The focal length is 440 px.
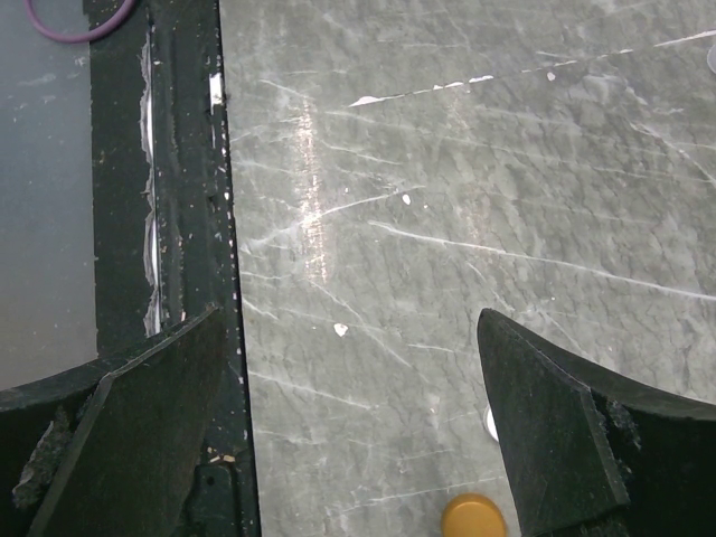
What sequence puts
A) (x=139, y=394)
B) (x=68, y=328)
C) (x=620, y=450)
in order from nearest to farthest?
(x=620, y=450) < (x=139, y=394) < (x=68, y=328)

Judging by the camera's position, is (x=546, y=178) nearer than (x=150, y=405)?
No

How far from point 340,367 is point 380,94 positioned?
8.28 inches

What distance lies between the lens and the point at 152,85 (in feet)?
1.22

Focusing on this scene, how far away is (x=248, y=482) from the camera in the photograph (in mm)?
305

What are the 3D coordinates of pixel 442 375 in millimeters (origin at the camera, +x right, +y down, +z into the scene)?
(52, 74, 301)

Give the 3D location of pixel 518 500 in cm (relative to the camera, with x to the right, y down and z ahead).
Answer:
(3.9, 5.9, 11.1)

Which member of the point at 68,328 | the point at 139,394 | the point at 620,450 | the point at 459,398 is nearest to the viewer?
the point at 620,450

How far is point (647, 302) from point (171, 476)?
0.980 feet

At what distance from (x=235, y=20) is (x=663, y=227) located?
0.37m

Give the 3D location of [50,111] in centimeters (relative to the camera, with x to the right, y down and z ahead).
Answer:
(-27.6, -13.6, 38.1)

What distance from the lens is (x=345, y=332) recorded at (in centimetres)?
31.5

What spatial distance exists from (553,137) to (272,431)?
0.959 ft

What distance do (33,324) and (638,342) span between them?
0.45m

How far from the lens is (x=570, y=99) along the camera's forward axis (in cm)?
32.2

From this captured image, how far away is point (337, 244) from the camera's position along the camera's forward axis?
32.7 centimetres

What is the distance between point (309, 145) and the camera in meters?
0.34

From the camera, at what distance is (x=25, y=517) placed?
6.8cm

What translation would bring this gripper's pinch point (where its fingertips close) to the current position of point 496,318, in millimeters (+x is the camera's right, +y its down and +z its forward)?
(44, -3, -18)

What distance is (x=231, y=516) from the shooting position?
0.980 feet

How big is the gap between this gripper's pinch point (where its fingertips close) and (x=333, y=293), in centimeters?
17.3

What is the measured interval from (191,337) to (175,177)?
27.0cm

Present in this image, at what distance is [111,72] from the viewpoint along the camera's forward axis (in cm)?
37.9

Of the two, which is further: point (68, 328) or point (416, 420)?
point (68, 328)

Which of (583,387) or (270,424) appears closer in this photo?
(583,387)

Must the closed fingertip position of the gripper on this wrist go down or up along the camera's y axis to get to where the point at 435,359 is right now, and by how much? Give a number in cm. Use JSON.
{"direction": "down", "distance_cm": 4.6}

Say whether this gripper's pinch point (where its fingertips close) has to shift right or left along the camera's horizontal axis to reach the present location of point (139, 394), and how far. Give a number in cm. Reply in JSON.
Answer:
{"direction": "left", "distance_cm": 4.4}
